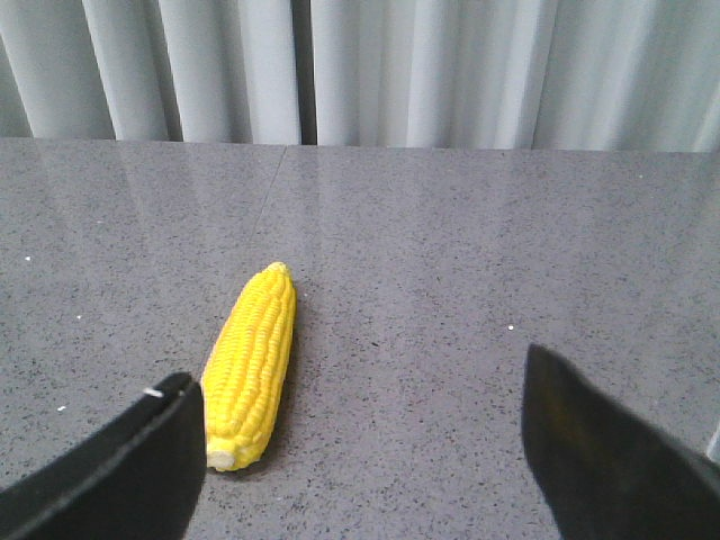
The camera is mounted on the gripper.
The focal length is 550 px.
the corn horizontal side vs hand:
left
forward gap from the fingertips along the approach axis to the corn (cm):
19
